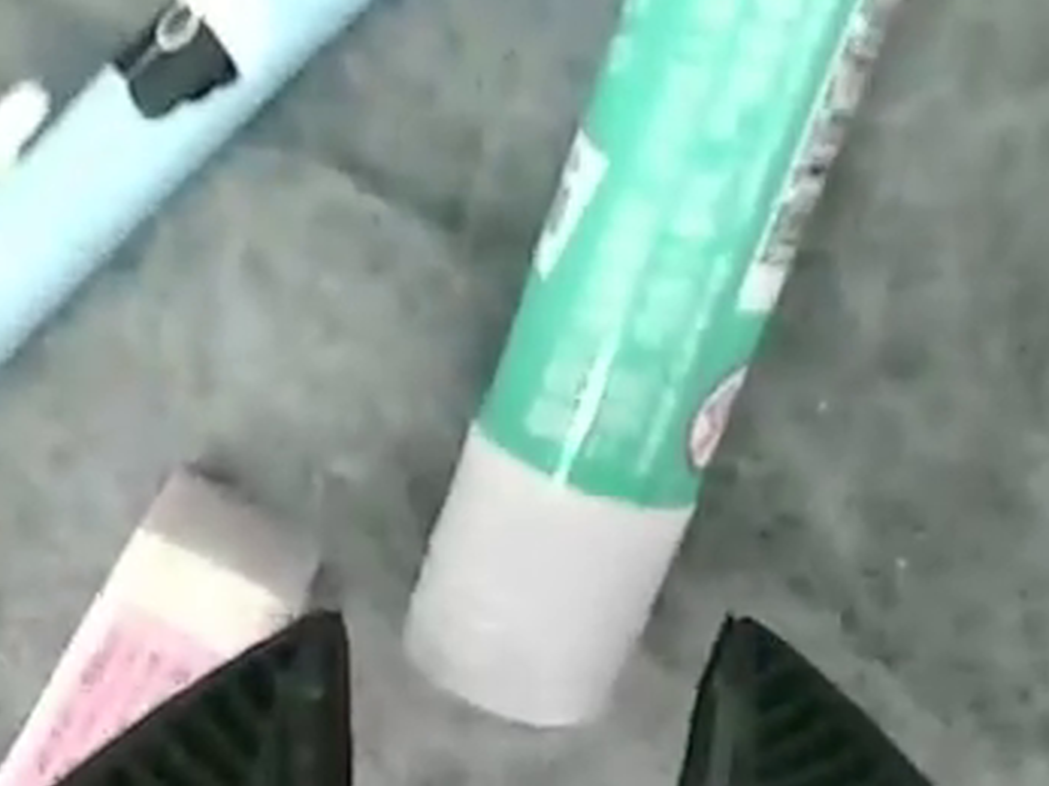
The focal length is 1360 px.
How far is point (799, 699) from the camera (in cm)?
11.6
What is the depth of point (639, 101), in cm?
11.0
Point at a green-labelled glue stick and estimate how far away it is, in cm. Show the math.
Position in the image: (696, 225)
Opposite edges: (568, 152), (797, 245)
Size in the image = sqrt((797 - 568)**2 + (245 - 152)**2) = 247 px
True size ~ 2.1 cm
Depth = focal length * true size / size in the image = 1360 * 2.1 / 247 = 11.6 cm
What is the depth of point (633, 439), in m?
0.115
